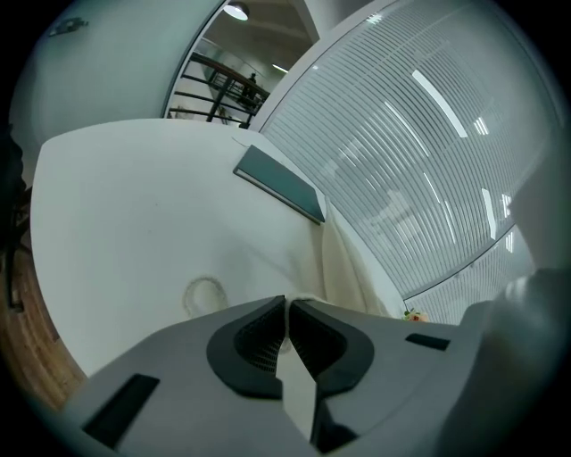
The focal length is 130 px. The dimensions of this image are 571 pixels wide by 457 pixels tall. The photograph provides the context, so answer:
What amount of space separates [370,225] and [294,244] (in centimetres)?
42.9

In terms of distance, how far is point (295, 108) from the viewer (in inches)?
15.32

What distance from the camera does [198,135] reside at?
0.662 ft

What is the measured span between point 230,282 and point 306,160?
19.32 inches

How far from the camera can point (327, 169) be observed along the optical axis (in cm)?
45.4

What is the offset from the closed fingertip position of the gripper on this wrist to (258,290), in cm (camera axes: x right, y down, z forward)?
(-3.3, 0.6, 1.3)

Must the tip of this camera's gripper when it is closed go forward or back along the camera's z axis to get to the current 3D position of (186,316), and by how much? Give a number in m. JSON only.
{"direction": "back", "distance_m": 0.035}

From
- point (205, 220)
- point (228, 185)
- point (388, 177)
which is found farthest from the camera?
point (388, 177)

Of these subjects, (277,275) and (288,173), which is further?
(288,173)

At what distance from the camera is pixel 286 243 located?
19.0 cm

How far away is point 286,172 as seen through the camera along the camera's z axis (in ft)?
1.042

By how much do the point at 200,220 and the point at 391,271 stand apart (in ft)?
2.398

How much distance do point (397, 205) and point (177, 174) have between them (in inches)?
24.19

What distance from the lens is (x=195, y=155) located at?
0.168 metres

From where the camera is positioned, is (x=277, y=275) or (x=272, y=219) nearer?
(x=277, y=275)

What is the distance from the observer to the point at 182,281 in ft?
0.281

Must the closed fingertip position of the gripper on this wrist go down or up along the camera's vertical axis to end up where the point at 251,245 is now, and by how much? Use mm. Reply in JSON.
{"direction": "up", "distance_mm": 37}

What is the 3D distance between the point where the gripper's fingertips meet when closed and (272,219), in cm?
11.8

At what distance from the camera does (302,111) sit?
387mm

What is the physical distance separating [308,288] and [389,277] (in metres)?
0.603

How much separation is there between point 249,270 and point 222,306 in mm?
43

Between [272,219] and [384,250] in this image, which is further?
[384,250]

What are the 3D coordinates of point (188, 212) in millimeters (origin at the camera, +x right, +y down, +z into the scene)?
(-98, -18, 120)

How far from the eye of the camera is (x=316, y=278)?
18.7 cm

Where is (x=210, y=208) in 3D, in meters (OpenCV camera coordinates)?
(-0.084, -0.025, 0.140)

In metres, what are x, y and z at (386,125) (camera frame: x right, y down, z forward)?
(0.336, -0.345, 0.308)

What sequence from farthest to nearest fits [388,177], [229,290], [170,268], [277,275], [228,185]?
1. [388,177]
2. [228,185]
3. [277,275]
4. [229,290]
5. [170,268]
